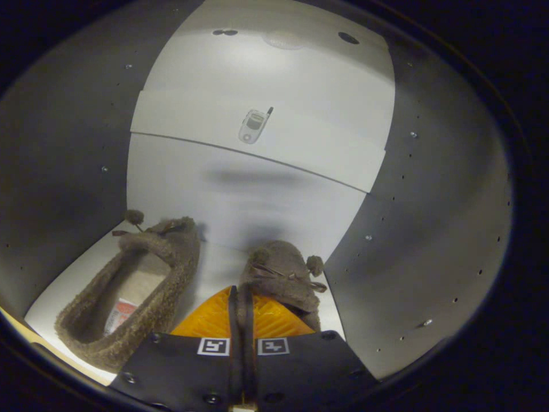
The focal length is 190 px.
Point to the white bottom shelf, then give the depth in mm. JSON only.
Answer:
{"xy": [216, 269], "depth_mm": 214}

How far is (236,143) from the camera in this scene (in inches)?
8.03

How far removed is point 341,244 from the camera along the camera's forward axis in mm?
266

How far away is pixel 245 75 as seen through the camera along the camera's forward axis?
0.173m

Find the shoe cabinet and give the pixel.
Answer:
(62,171)

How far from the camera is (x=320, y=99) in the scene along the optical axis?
192 millimetres

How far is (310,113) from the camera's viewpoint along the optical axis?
198 millimetres

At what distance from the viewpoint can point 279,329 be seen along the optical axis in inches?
3.06

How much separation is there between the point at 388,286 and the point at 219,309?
0.158 m

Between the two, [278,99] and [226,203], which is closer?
[278,99]

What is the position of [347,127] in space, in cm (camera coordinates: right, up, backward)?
(9.6, 11.3, -20.6)

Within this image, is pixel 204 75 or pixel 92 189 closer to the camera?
pixel 92 189

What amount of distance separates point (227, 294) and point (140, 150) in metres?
0.228

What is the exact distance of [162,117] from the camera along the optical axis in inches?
7.00

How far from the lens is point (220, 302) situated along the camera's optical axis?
10.6cm

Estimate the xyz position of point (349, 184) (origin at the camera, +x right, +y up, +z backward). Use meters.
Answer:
(0.100, 0.033, -0.233)

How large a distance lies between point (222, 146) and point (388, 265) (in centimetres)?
23.8

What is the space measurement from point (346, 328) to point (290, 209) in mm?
190

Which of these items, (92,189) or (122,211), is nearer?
(92,189)
